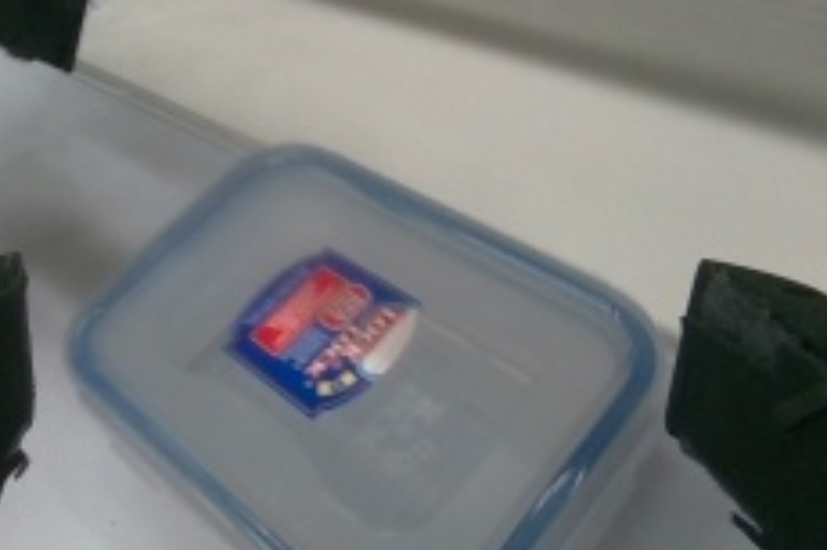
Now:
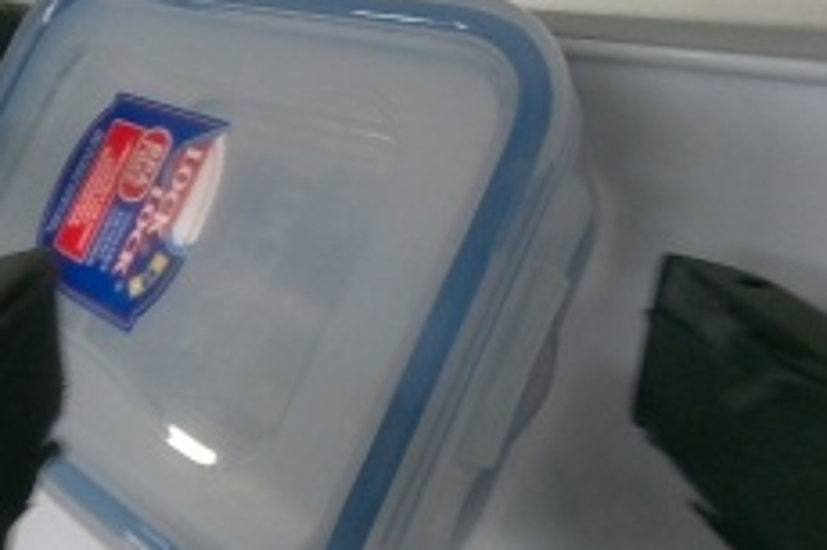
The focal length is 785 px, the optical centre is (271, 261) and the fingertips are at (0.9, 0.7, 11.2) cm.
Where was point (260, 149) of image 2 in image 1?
[439, 330]
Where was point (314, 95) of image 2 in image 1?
[486, 309]
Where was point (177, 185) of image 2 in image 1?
[372, 330]
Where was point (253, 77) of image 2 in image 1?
[437, 278]
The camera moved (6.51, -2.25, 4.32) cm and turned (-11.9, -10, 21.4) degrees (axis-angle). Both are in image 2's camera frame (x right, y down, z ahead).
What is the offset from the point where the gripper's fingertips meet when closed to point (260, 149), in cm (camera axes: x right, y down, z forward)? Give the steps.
Same point in image 1: (439, 330)
Lens distortion: small
Corrected for the turn = (439, 330) rotated by (11.9, 10, -21.4) degrees = (573, 71)
Disparity in x = 573 - 260 = 313 px
Pixels from centre = 573 - 271 = 302 px
Depth = (focal length × move right - pixels from centre × move ahead) / disparity = (785 × 6.51 - 302 × 4.32) / 313 = (5110.35 - 1304.64) / 313 = 3805.71 / 313 = 12.2 cm
Right of the camera = (x - centre x) × depth / focal length = (260 - 271) × 12.2 / 785 = -0.2 cm
Down from the camera = (y - centre y) × depth / focal length = (149 - 261) × 12.2 / 785 = -1.7 cm
From the fingertips = (right, down, depth) - fingertips = (-0.2, -1.7, 12.2) - (0.9, 0.7, 11.2) = (-1.1, -2.4, 1.0) cm
Is that point where the fingertips would close? no
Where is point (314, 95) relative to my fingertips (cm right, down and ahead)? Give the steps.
Same point in image 1: (486, 309)
Lens distortion: small
Corrected for the turn = (486, 309) rotated by (11.9, 10, -21.4) degrees = (617, 30)
Disparity in x = 617 - 314 = 303 px
Pixels from centre = 617 - 271 = 346 px
Depth = (focal length × move right - pixels from centre × move ahead) / disparity = (785 × 6.51 - 346 × 4.32) / 303 = (5110.35 - 1494.72) / 303 = 3615.63 / 303 = 11.9 cm
Right of the camera = (x - centre x) × depth / focal length = (314 - 271) × 11.9 / 785 = 0.7 cm
Down from the camera = (y - centre y) × depth / focal length = (95 - 261) × 11.9 / 785 = -2.5 cm
From the fingertips = (right, down, depth) - fingertips = (0.7, -2.5, 11.9) - (0.9, 0.7, 11.2) = (-0.2, -3.2, 0.7) cm
Is that point where the fingertips would close? no
